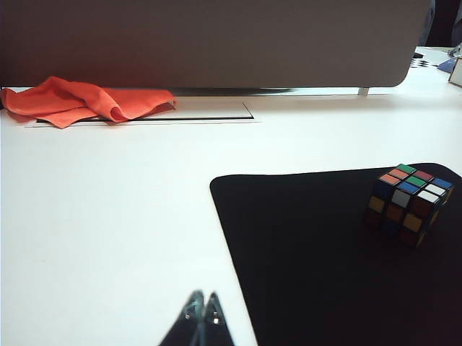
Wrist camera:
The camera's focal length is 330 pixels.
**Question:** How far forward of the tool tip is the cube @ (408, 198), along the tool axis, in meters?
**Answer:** Roughly 0.208m ahead of the tips.

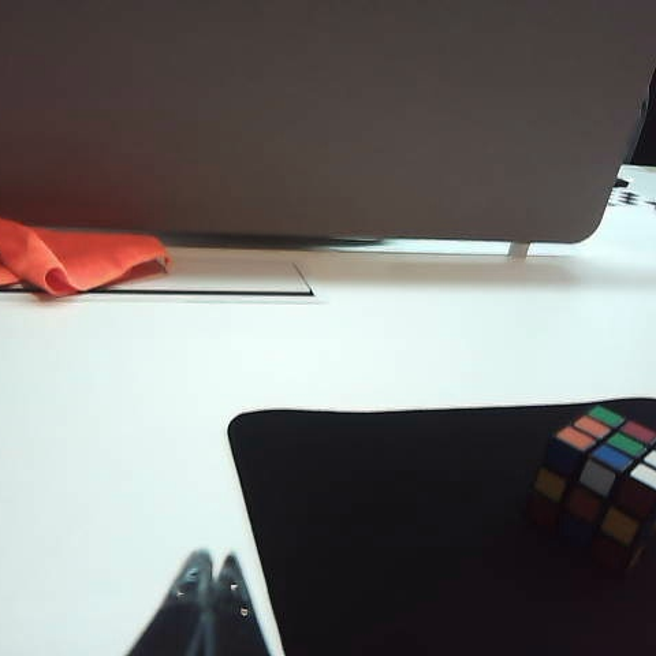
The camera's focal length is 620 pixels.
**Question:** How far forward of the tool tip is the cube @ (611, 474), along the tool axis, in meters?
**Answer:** Roughly 0.178m ahead of the tips.

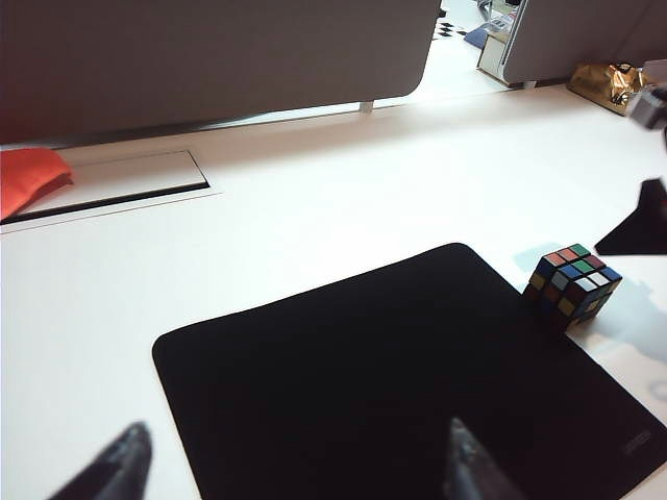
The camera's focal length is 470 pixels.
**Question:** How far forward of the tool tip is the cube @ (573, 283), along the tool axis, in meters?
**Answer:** Roughly 0.323m ahead of the tips.

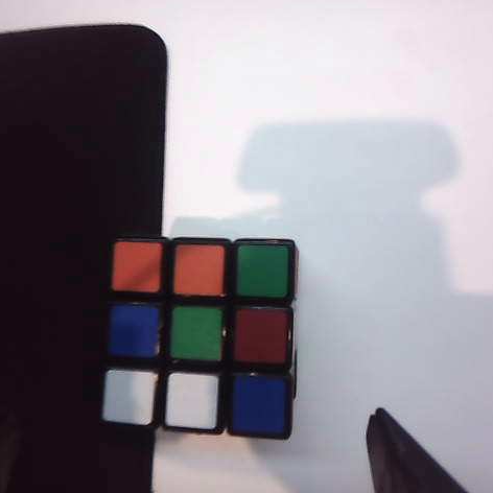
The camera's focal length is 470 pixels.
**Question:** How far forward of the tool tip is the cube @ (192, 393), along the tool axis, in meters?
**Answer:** Roughly 0.034m ahead of the tips.

